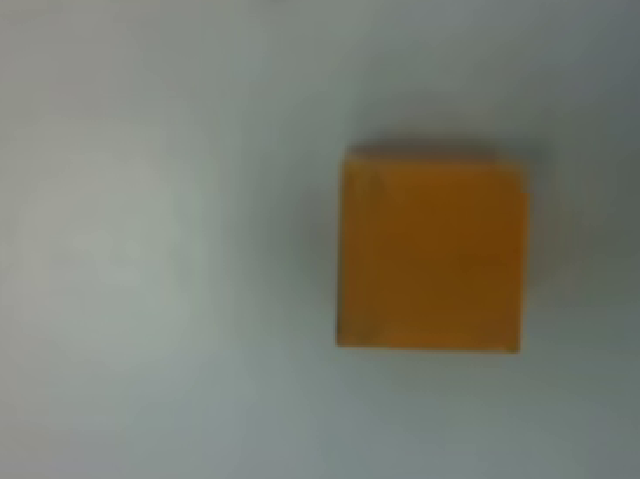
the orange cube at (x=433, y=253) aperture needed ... 39 millimetres.
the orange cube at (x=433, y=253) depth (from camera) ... 221 millimetres.
